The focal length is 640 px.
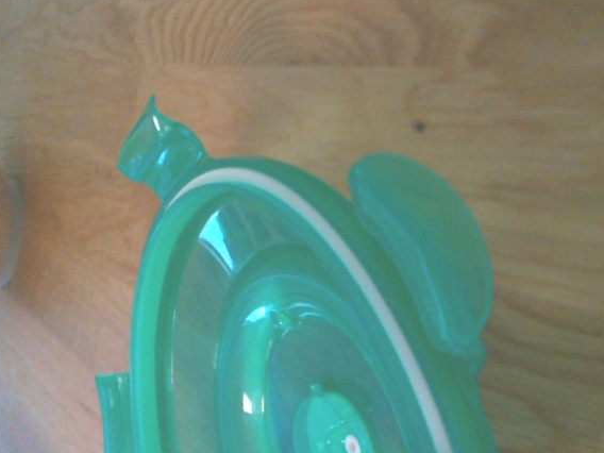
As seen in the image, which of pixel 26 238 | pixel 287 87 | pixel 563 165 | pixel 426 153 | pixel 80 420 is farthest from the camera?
pixel 26 238

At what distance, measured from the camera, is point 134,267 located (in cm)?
30.7

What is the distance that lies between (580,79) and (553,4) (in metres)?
0.019

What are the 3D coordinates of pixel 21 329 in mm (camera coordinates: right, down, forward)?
(-173, 63, 406)

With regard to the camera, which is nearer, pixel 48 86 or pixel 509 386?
pixel 509 386

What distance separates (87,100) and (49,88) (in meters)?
0.060

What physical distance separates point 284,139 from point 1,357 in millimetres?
302

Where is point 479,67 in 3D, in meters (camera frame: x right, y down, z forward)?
(0.045, -0.041, 0.164)

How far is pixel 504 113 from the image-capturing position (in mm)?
159

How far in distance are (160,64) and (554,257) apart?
0.671 ft

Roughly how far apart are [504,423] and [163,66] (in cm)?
21.0

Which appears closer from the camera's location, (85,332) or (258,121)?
(258,121)

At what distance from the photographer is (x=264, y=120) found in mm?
233

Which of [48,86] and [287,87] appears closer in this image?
[287,87]

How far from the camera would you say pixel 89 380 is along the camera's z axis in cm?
33.6

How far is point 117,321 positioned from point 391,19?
0.203 meters

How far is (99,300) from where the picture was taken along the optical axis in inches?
13.05

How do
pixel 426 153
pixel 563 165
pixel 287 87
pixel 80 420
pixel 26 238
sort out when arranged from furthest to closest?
pixel 26 238 → pixel 80 420 → pixel 287 87 → pixel 426 153 → pixel 563 165

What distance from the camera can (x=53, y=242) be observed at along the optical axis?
379mm

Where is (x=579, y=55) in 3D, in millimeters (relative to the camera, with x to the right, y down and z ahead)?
(62, -38, 144)

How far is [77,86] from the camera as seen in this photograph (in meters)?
0.364

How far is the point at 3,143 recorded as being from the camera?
459 millimetres

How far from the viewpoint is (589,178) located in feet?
0.468
